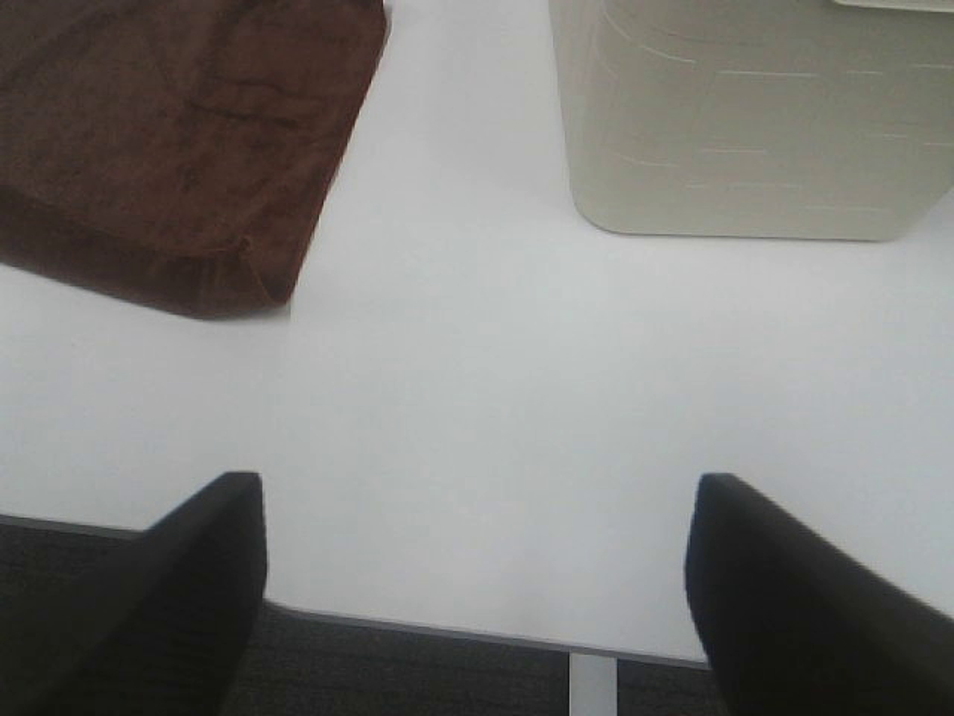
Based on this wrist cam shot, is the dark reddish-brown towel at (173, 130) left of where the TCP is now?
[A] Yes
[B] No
[A]
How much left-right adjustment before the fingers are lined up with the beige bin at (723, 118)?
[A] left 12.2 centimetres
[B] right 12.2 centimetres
[B]
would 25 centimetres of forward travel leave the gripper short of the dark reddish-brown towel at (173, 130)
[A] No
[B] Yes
[B]
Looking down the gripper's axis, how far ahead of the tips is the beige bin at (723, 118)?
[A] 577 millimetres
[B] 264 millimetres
[B]
